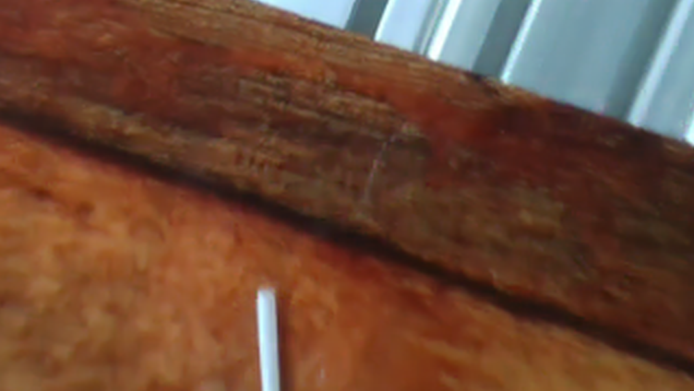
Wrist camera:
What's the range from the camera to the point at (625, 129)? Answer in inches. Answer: 11.6in
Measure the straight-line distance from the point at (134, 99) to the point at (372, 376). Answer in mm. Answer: 114mm
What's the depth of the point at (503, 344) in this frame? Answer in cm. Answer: 30.6cm
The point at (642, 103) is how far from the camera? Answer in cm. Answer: 29.5cm
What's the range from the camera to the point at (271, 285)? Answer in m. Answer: 0.308m
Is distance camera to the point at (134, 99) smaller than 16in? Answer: yep
